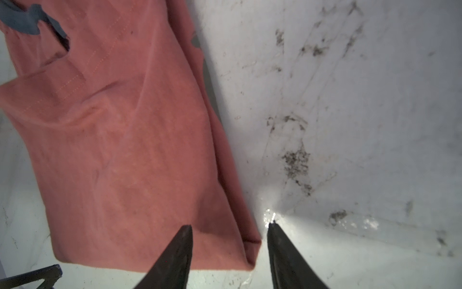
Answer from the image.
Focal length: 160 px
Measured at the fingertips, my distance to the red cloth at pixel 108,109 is 0.130 meters.
